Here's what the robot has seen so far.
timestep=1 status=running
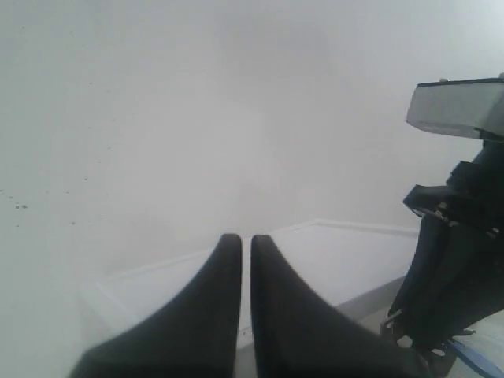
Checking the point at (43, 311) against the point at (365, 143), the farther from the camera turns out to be the point at (365, 143).
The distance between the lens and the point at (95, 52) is 0.59 meters.
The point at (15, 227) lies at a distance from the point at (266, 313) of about 0.60 meters.
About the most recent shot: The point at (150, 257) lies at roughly 0.65 meters from the camera.
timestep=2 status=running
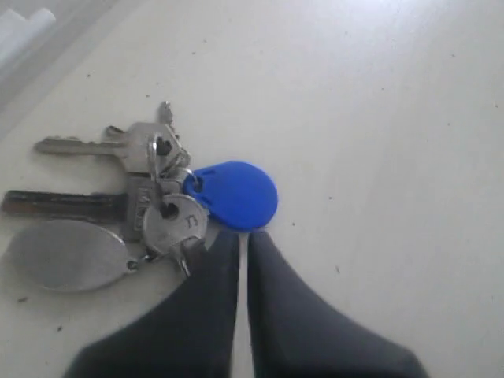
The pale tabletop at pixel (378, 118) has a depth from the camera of 0.19 meters.
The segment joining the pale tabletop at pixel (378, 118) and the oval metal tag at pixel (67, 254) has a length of 0.15 meters.
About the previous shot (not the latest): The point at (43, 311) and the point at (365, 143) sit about 0.67 meters from each other.
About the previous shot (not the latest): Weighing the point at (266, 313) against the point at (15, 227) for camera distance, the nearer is the point at (266, 313).
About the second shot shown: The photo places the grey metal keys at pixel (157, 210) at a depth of 0.14 meters.
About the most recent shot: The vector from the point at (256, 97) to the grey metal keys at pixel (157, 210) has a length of 0.07 meters.
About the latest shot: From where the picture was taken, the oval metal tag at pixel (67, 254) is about 0.14 meters away.
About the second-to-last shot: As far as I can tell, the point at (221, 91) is 0.68 meters from the camera.
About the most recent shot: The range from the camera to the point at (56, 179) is 0.15 meters.
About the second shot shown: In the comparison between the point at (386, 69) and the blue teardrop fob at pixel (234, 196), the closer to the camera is the blue teardrop fob at pixel (234, 196).
